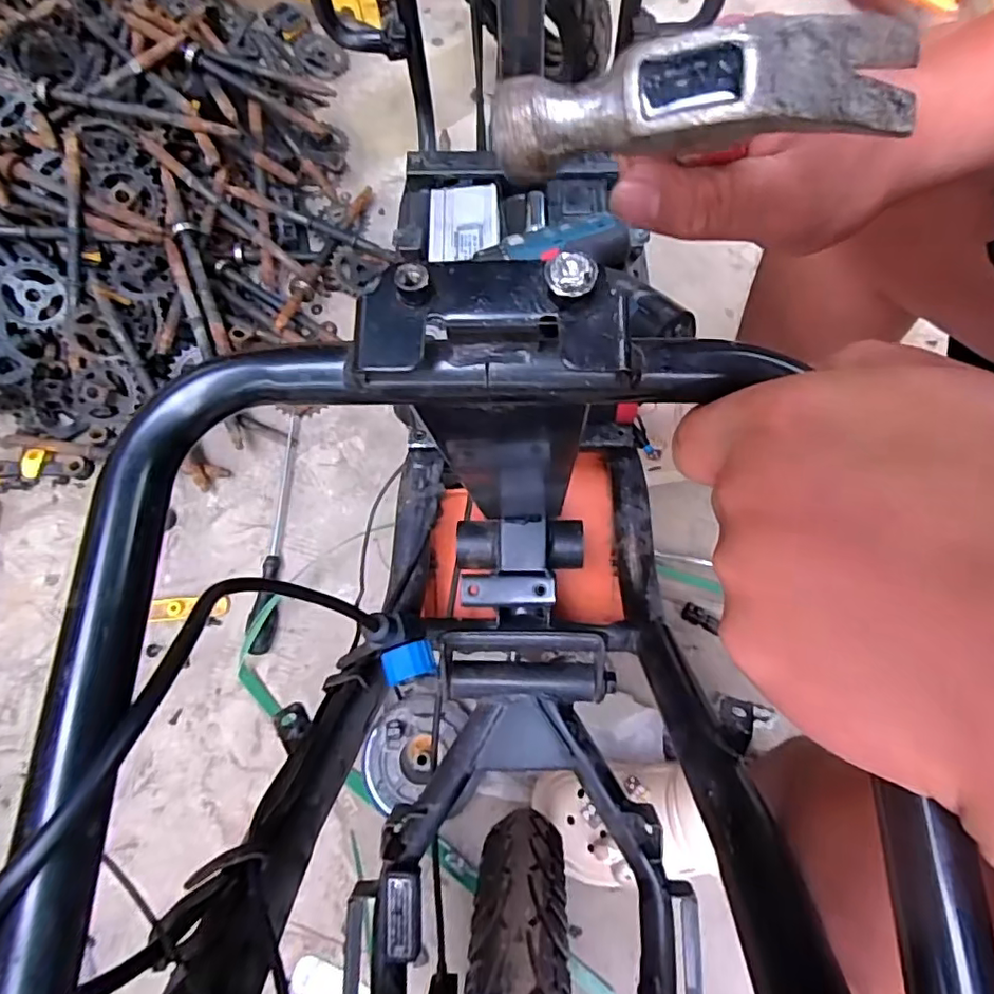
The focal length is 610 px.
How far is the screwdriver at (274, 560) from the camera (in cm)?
76.2
